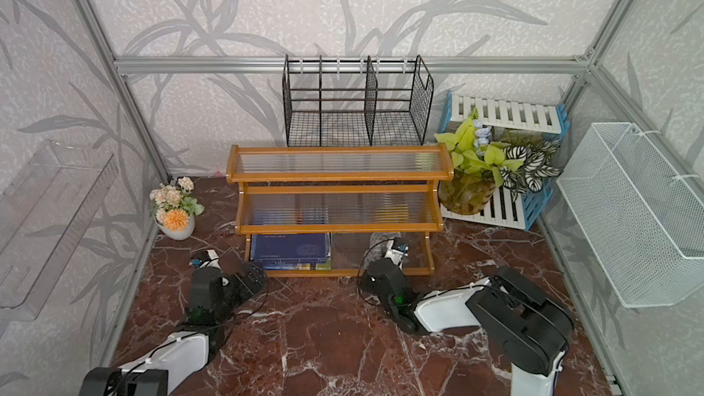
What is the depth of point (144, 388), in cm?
44.4
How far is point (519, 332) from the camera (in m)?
0.504
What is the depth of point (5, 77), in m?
0.669
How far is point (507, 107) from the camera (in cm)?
101.8
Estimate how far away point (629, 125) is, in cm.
81.3
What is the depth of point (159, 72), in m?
0.997
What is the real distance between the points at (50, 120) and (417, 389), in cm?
95.3
